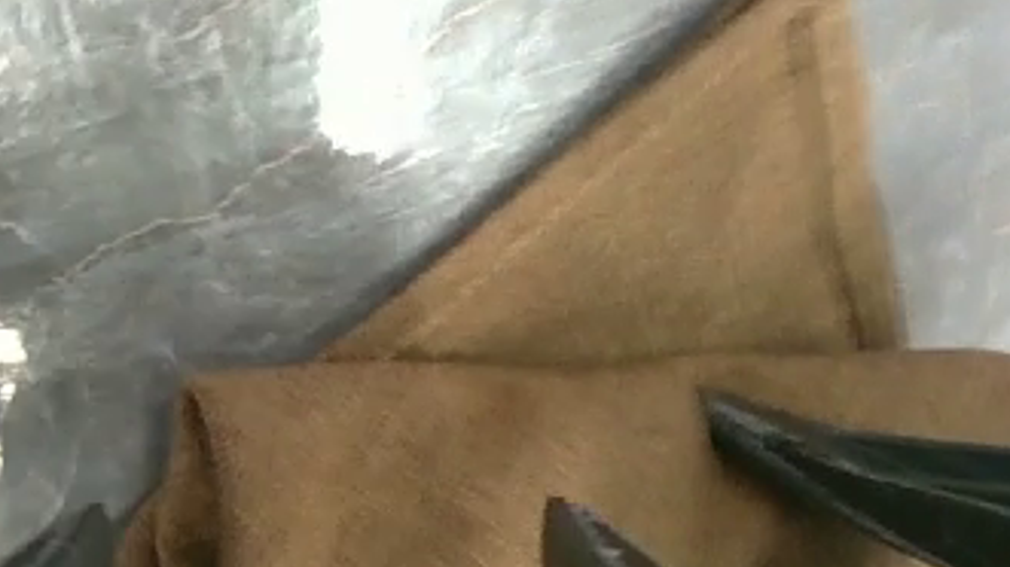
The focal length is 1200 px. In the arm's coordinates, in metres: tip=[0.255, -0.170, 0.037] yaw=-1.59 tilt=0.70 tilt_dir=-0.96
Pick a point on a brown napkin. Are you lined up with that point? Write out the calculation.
Brown napkin: at (331, 550)
Spot straight below the gripper: (234, 459)
Offset right in the image ~ 0.009 m
Offset up in the image ~ -0.014 m
Image right, in the arm's axes = (cos(yaw), sin(yaw)) = (cos(-1.59), sin(-1.59)) = (-0.019, -1.000)
Image up, in the arm's axes = (-sin(yaw), cos(yaw)) = (1.000, -0.019)
Move = offset right * image right + offset up * image up = 0.009 * (-0.019, -1.000) + (-0.014) * (1.000, -0.019) = (-0.014, -0.009) m
New position = tip + move = (0.255, -0.170) + (-0.014, -0.009) = (0.241, -0.179) m
Length of the move = sqrt((-0.014)**2 + (-0.009)**2) = 0.017 m
Lined up (within 0.02 m)? 0.017 < 0.02, so yes
